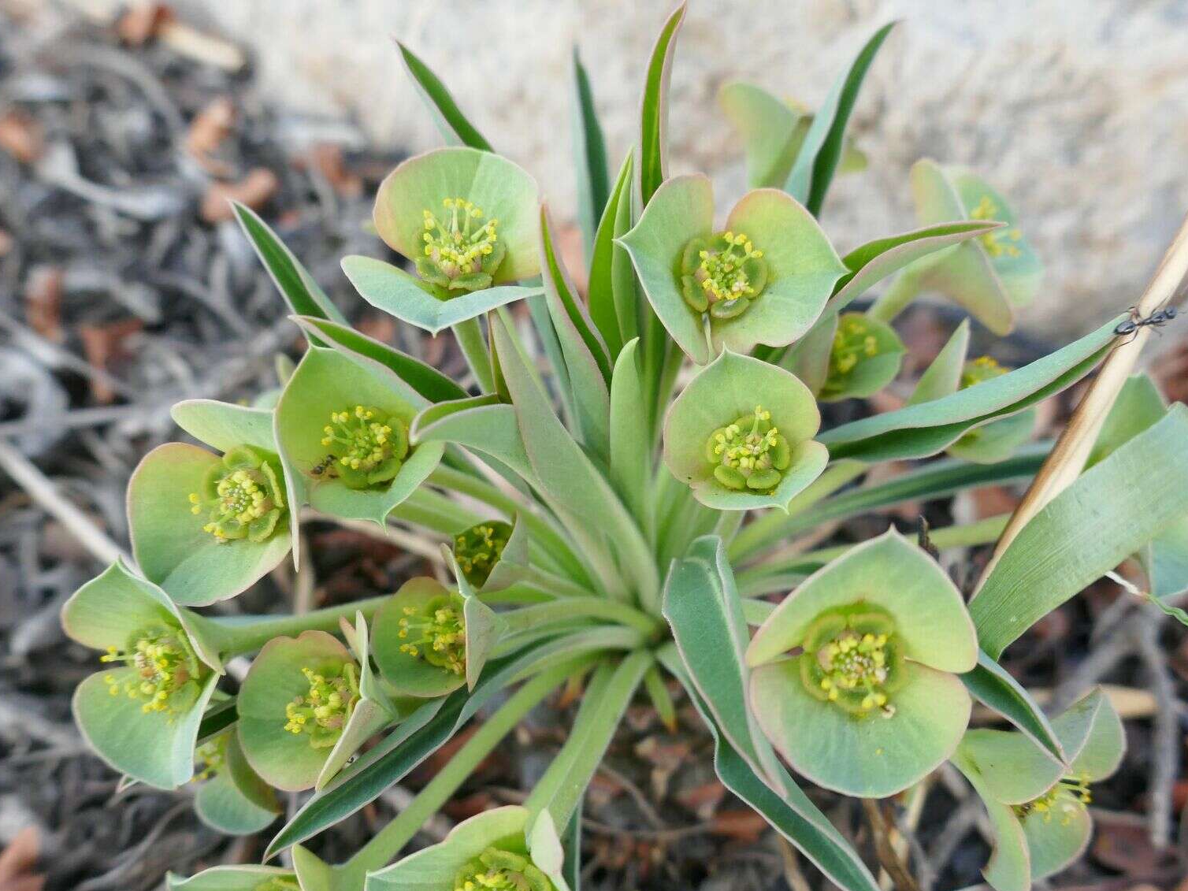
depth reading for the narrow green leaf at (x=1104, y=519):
10.4 cm
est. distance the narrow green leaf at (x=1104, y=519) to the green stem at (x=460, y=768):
7.2 cm
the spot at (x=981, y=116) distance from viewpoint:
18.4 cm
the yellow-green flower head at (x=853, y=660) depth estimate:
9.9 cm
